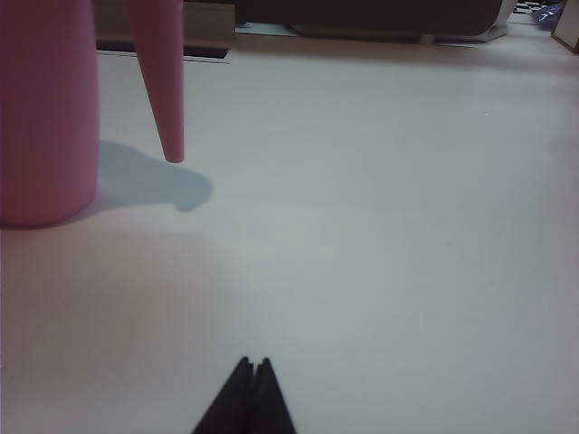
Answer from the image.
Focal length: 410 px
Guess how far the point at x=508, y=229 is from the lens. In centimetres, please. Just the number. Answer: 32.5
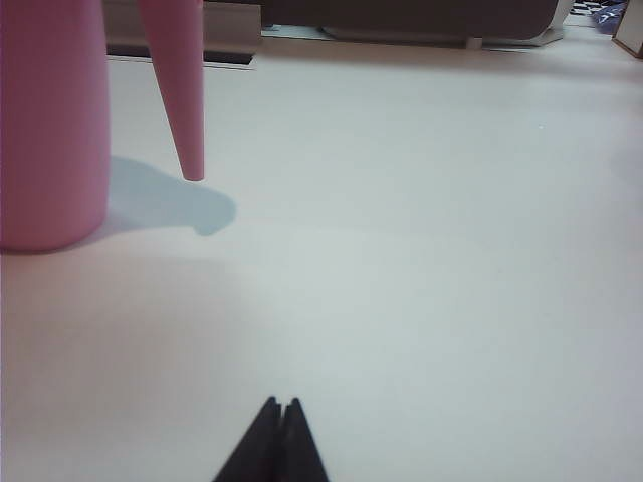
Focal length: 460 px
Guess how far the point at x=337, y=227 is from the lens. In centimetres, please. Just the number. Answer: 34.0
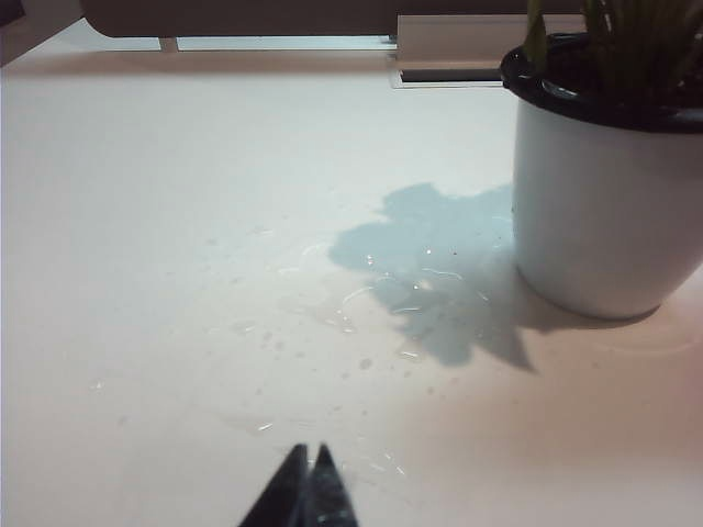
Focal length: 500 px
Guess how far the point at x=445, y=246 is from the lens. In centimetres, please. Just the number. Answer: 34.8
